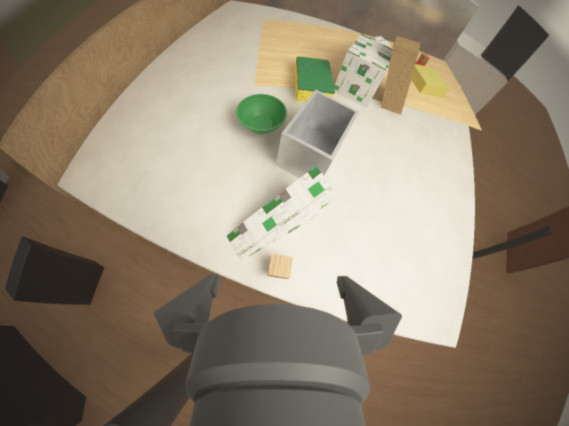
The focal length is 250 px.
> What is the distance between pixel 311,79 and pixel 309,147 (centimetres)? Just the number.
21.2
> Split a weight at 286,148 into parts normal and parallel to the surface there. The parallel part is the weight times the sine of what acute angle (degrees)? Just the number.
90
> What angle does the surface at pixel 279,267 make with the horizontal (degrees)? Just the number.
0
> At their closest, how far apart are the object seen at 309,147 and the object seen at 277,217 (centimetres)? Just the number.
2.0
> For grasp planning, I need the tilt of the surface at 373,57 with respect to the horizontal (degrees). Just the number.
0
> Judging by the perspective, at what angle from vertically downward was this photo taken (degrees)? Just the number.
20
